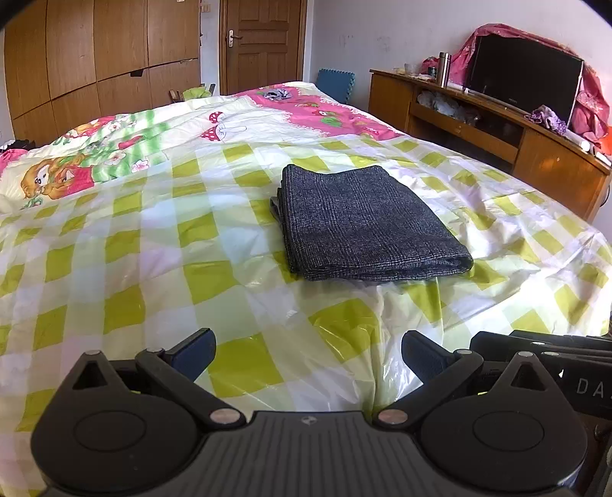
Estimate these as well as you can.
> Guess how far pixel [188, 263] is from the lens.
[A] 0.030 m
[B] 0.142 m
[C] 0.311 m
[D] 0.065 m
[C] 0.311 m
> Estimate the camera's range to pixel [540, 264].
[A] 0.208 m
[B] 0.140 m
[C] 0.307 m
[C] 0.307 m
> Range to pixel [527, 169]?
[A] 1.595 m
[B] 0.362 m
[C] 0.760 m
[C] 0.760 m
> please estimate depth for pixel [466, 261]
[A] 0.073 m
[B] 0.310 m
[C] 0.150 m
[B] 0.310 m
